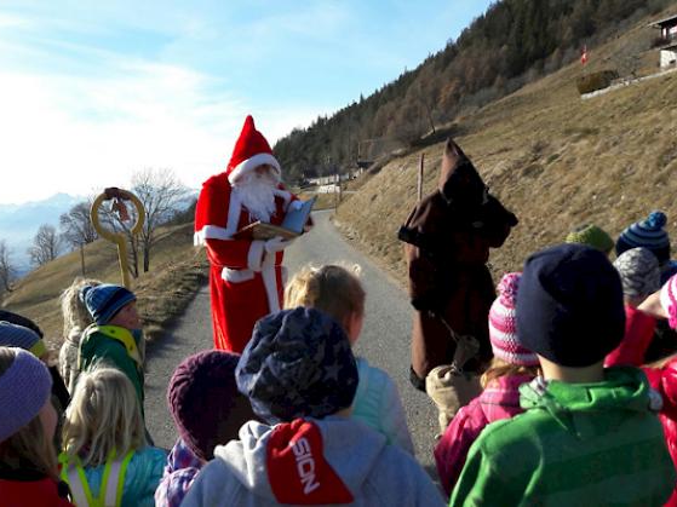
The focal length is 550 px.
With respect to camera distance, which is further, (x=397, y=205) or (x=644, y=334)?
(x=397, y=205)

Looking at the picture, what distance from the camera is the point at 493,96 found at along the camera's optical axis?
72800 mm

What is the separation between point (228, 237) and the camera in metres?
4.02

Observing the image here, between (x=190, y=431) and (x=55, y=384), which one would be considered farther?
(x=55, y=384)

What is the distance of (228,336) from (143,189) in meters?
56.7

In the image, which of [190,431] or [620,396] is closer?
[620,396]

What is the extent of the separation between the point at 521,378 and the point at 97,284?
2.84 metres

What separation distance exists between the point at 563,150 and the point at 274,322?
16.0 m

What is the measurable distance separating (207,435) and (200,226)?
2459 mm

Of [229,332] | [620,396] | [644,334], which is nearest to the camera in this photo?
[620,396]

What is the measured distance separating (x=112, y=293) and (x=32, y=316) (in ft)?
172

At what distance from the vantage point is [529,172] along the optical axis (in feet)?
51.7

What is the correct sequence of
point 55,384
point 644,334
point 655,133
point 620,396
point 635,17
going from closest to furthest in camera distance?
1. point 620,396
2. point 644,334
3. point 55,384
4. point 655,133
5. point 635,17

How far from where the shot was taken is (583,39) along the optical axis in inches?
3078

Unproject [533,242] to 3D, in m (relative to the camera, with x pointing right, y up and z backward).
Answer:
(3.79, 0.21, -10.67)

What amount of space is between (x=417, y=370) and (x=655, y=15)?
76694 millimetres

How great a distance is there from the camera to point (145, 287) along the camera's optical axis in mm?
13463

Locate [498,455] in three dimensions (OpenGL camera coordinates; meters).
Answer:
(0.42, -0.53, -1.45)

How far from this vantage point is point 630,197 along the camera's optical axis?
10310mm

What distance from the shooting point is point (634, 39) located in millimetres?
54495

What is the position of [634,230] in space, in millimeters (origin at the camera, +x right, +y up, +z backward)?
(2137, 166, -3950)

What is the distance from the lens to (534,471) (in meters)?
1.43

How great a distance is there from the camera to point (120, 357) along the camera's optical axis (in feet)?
10.6
